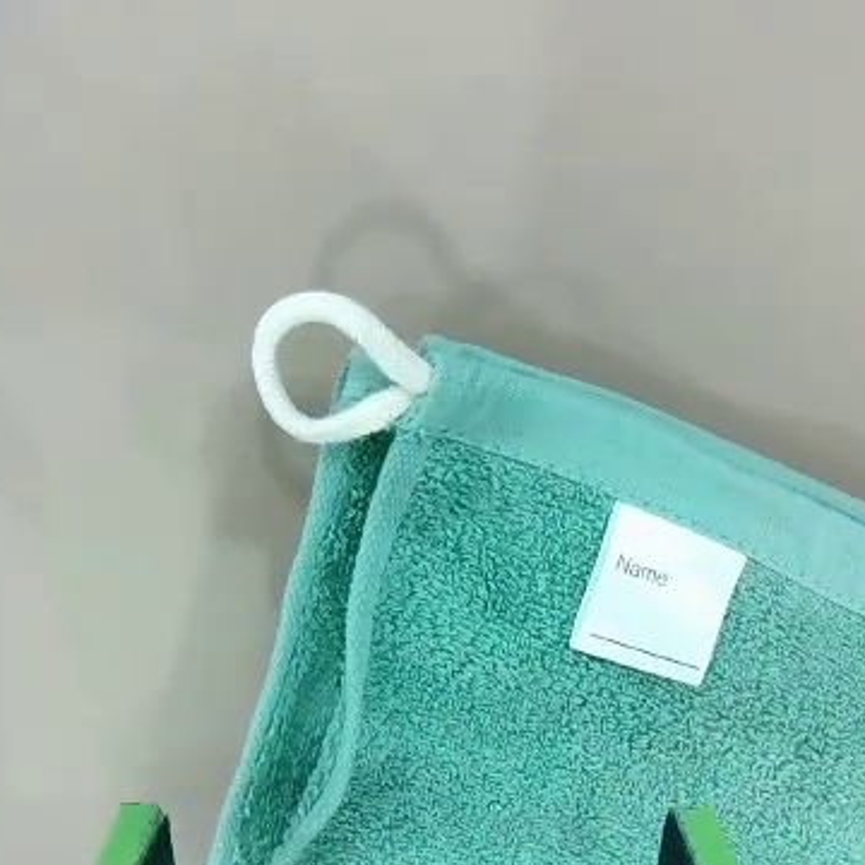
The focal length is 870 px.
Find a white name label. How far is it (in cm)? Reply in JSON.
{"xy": [657, 592], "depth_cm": 17.2}
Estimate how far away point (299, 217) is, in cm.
16.4
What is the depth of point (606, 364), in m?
0.178
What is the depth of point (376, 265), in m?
0.168
